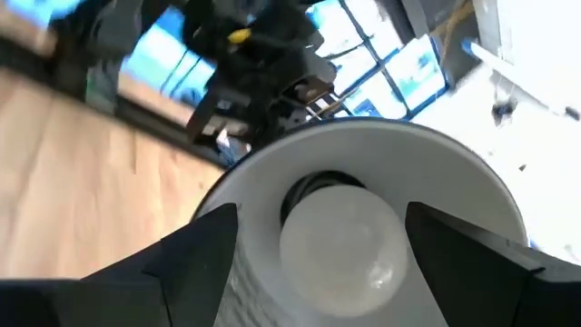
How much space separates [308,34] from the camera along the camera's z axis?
0.307 m

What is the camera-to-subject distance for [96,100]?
50.3 centimetres

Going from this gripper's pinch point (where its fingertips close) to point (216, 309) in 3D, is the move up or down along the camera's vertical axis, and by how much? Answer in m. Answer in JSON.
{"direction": "down", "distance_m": 0.026}

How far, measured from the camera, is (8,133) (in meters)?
0.369

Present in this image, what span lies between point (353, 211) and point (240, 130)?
15.2 centimetres

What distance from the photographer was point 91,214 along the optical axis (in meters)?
0.386

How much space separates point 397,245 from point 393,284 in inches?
0.67

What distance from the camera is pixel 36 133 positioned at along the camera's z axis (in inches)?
15.64

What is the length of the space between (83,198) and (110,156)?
3.97 inches

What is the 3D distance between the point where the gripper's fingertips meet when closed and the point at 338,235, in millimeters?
27

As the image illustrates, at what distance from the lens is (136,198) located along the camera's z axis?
46.2 centimetres

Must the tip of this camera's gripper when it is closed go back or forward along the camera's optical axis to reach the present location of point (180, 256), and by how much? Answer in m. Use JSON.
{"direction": "back", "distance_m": 0.043}

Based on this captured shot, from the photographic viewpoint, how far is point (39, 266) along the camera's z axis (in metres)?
0.306

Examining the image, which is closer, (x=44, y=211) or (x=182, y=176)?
(x=44, y=211)

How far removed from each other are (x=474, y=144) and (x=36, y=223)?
4037 millimetres

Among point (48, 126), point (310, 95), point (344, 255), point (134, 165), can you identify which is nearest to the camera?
point (344, 255)

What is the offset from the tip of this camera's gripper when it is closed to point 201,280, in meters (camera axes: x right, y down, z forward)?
(-0.035, 0.012, -0.033)

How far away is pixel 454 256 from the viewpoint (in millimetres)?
77

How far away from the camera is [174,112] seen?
0.693 metres

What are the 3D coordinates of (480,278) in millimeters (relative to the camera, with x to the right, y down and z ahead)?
(44, 27, 68)

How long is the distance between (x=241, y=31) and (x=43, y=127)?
33.0 cm

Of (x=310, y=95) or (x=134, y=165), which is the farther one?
(x=134, y=165)

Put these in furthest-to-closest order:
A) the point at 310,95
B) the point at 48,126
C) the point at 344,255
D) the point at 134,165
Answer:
the point at 134,165 > the point at 48,126 > the point at 310,95 > the point at 344,255

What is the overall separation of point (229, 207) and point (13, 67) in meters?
0.531

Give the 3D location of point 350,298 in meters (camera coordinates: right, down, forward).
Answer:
(0.024, 0.058, 0.127)

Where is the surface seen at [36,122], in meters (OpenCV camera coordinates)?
(-0.365, -0.059, 0.408)

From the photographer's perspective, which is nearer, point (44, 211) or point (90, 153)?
point (44, 211)
